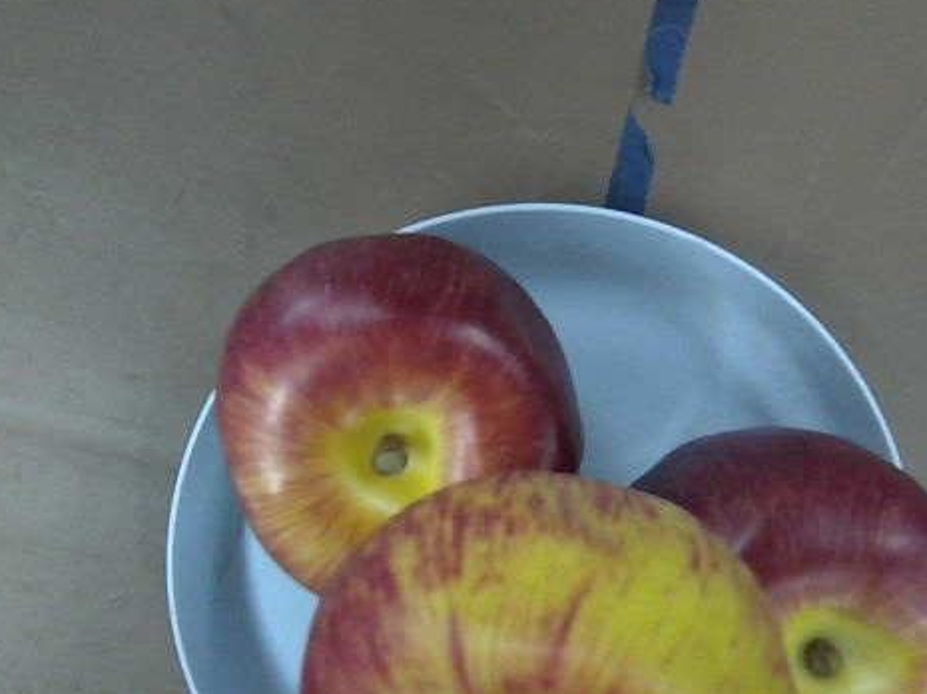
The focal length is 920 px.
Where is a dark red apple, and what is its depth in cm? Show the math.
Position in the image: (393, 369)
Edges: (228, 458), (541, 313)
Size in the image = sqrt((541 - 228)^2 + (458 - 313)^2) = 345 px
Real size ≈ 6.8 cm
Depth = focal length * real size / size in the image = 920 * 6.8 / 345 = 18.1 cm
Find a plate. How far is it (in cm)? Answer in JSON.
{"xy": [684, 344], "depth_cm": 23.1}
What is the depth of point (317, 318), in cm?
17.2
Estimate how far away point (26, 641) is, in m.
0.26
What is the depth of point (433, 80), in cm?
23.2
